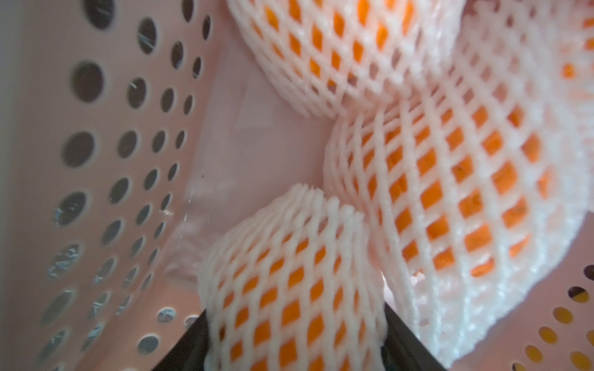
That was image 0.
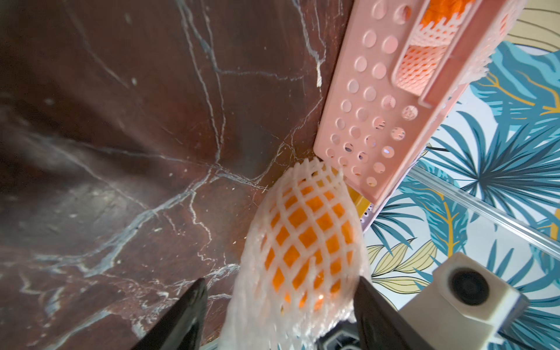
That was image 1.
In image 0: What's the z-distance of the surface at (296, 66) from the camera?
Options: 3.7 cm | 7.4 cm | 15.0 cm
7.4 cm

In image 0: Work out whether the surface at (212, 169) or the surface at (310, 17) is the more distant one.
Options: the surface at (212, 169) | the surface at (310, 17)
the surface at (212, 169)

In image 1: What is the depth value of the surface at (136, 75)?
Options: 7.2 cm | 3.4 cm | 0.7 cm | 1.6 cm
7.2 cm

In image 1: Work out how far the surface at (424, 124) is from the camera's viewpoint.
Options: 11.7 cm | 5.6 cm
11.7 cm

